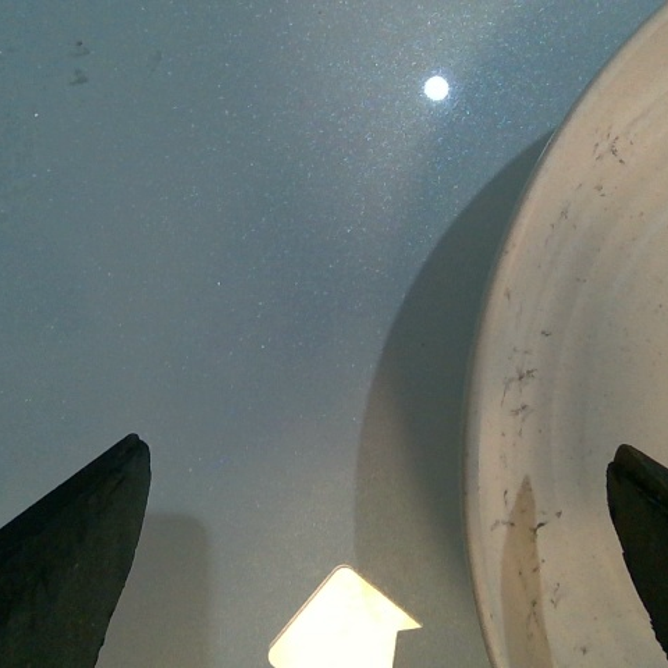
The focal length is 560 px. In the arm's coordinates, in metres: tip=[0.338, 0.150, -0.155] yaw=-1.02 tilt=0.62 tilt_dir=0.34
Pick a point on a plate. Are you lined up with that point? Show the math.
Plate: at (632, 350)
Spot straight below the gripper: (341, 442)
Offset right in the picture ≈ 0.066 m
Offset up in the picture ≈ 0.023 m
Picture right, in the arm's axes = (cos(yaw), sin(yaw)) = (cos(-1.02), sin(-1.02)) = (0.523, -0.852)
Picture up, in the arm's axes = (-sin(yaw), cos(yaw)) = (0.852, 0.523)
Move = offset right · picture right + offset up · picture up = 0.066 · (0.523, -0.852) + 0.023 · (0.852, 0.523) = (0.054, -0.044) m
Goal = tip + move = (0.338, 0.150) + (0.054, -0.044) = (0.392, 0.106) m
Distance to move = √(0.054² + (-0.044)²) = 0.070 m
Lined up (within 0.02 m)? 0.070 ≥ 0.02, so no
